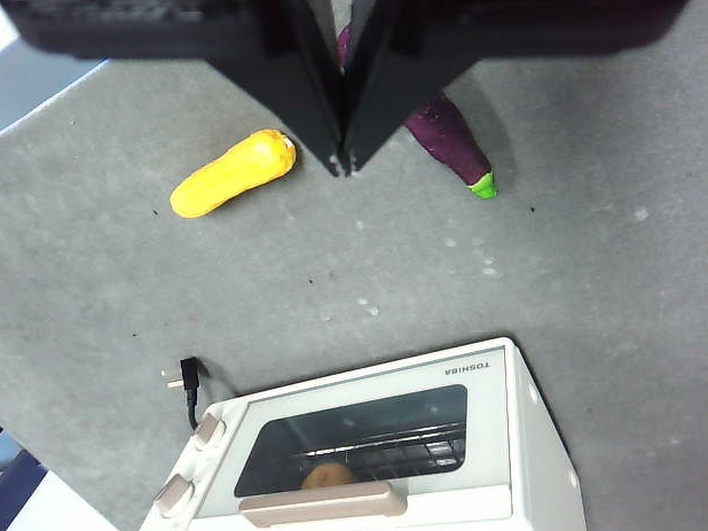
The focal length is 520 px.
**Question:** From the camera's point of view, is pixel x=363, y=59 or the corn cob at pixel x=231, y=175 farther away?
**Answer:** The corn cob at pixel x=231, y=175

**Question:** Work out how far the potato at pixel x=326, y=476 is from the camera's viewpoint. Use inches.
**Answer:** About 17.4 inches

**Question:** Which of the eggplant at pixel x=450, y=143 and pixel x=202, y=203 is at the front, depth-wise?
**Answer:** The eggplant at pixel x=450, y=143

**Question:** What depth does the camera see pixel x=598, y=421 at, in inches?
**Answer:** About 21.4 inches

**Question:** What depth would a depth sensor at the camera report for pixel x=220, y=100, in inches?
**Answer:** About 16.8 inches

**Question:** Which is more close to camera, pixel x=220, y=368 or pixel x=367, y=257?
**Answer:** Pixel x=367, y=257

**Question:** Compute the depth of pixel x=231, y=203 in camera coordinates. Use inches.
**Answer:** About 19.0 inches

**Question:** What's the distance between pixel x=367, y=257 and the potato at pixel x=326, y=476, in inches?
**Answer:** About 7.7 inches

